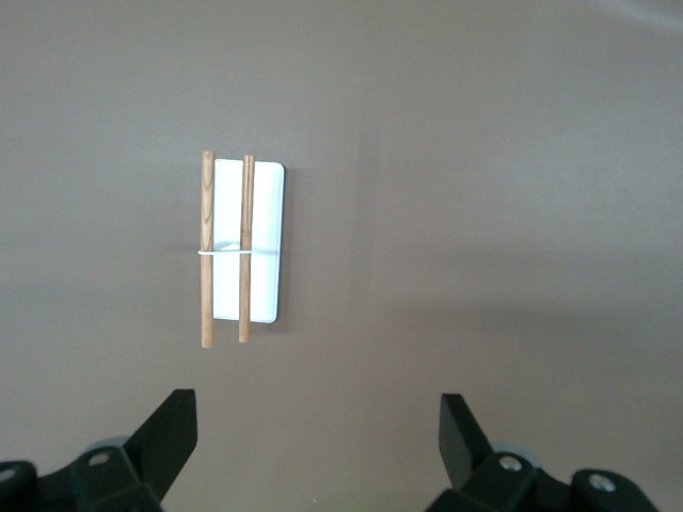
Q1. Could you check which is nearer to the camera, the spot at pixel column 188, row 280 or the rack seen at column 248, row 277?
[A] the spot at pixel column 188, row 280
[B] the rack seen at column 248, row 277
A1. B

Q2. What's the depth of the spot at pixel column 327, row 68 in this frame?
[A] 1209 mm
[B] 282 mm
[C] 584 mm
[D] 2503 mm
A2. C

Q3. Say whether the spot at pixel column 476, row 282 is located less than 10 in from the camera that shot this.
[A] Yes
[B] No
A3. B

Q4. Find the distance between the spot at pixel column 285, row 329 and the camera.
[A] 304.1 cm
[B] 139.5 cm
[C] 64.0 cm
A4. C

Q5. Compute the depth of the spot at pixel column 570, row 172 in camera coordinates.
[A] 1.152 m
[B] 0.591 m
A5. B

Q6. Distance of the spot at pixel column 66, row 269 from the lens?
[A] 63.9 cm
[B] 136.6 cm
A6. A

